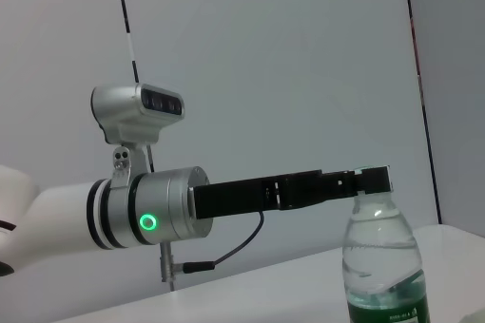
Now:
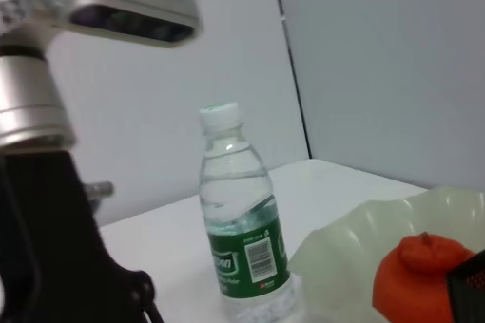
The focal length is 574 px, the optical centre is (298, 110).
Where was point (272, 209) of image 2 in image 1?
[421, 286]
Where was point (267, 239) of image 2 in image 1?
[415, 319]
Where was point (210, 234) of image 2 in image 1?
[351, 304]
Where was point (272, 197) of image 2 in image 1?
[421, 272]
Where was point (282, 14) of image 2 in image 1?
[418, 74]
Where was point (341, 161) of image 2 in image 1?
[478, 231]
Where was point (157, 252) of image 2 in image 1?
[283, 311]
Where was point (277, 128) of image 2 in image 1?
[406, 189]
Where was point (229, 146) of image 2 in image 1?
[378, 212]
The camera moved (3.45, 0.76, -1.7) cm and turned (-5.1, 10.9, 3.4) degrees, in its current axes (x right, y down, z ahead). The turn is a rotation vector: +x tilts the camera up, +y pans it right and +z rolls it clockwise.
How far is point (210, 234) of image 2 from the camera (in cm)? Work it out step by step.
In image 1: (351, 304)
Lens distortion: small
Without the rotation = (351, 304) rotated by (5.1, -10.9, -3.4) degrees = (251, 248)
Shift in x = 251 - 210 = 41 px
Pixels from centre = 251 - 298 = -47 px
Depth = (focal length · move right - pixels from centre · move ahead) / shift = (574 · 3.45 - (-47) · (-1.7)) / 41 = (1980.3 - 79.9) / 41 = 1900.4 / 41 = 46.4 cm
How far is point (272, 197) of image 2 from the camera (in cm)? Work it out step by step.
In image 1: (421, 272)
Lens distortion: small
Without the rotation = (421, 272) rotated by (5.1, -10.9, -3.4) degrees = (316, 211)
Shift in x = 316 - 272 = 44 px
Pixels from centre = 316 - 298 = 18 px
Depth = (focal length · move right - pixels from centre · move ahead) / shift = (574 · 3.45 - 18 · (-1.7)) / 44 = (1980.3 - (-30.6)) / 44 = 2010.9 / 44 = 45.7 cm
